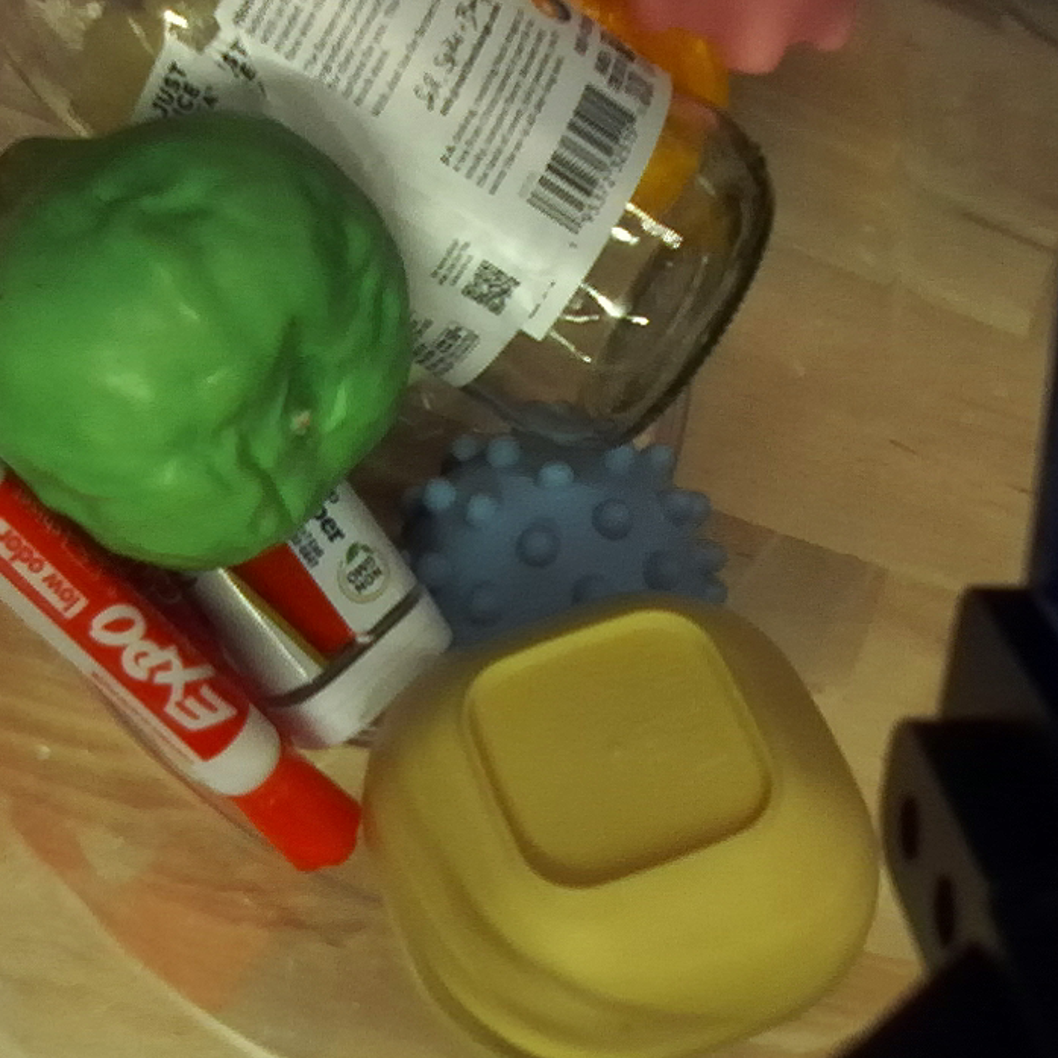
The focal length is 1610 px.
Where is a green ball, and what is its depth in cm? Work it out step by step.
Location: (185, 351)
Endpoints: (151, 122), (222, 563)
Apparent size = √((222 − 151)² + (563 − 122)²) = 447 px
Actual size ≈ 6.7 cm
Distance from the camera = focal length × actual size / apparent size = 1610 × 6.7 / 447 = 24.1 cm
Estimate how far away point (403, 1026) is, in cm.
42.5
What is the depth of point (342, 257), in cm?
25.2
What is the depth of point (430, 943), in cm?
29.2
